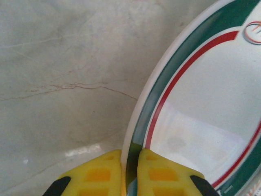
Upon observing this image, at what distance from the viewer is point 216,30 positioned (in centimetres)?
9.7

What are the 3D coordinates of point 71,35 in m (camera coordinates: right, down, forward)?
(-0.026, -0.029, 0.073)

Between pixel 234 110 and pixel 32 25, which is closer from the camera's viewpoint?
pixel 32 25

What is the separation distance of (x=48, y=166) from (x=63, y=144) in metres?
0.016

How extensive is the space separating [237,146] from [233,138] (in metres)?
0.014

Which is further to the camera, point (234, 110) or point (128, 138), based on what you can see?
point (234, 110)

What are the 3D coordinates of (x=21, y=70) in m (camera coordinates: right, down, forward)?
(-0.047, -0.012, 0.070)

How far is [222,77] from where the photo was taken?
0.383 ft

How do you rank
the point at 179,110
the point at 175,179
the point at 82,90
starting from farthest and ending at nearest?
the point at 179,110
the point at 82,90
the point at 175,179

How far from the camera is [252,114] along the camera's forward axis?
145 millimetres

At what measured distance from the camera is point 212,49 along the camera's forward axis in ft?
0.339

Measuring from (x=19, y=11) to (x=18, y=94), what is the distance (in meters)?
0.035

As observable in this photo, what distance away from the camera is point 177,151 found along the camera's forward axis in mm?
125

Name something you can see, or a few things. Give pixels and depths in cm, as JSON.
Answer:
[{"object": "white plate", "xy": [204, 123], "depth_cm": 12.7}, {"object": "veined grey bench", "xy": [61, 81], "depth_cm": 7.8}]

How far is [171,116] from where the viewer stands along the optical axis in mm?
111

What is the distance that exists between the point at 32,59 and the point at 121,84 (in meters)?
0.045

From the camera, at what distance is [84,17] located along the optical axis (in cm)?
7.3

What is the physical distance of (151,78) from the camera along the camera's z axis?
0.298ft
